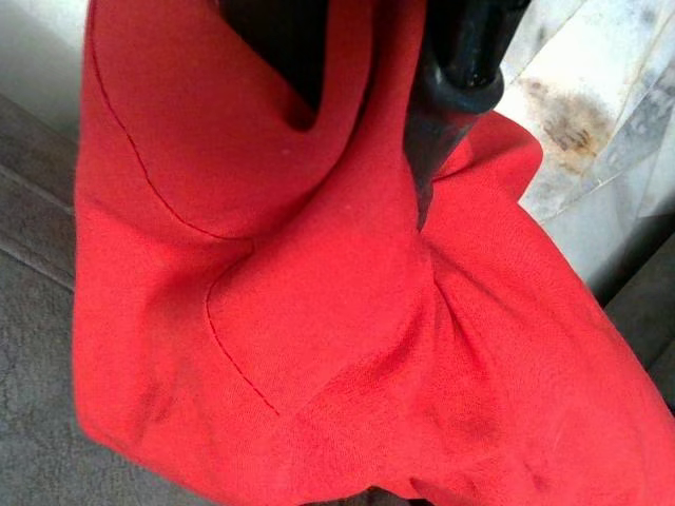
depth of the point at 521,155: 0.134 m
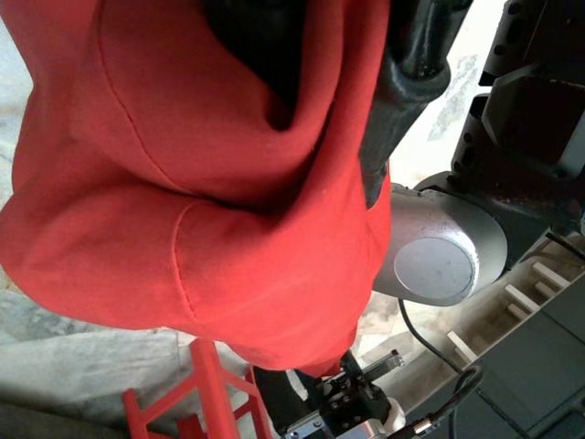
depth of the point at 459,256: 0.258 m
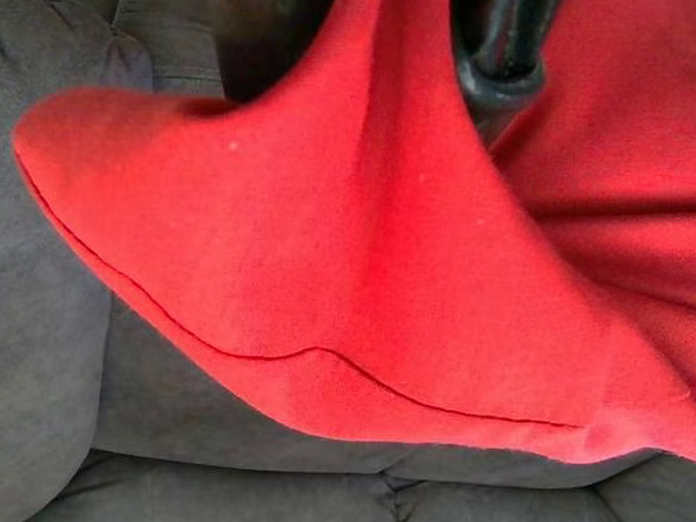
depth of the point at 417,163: 0.061 m
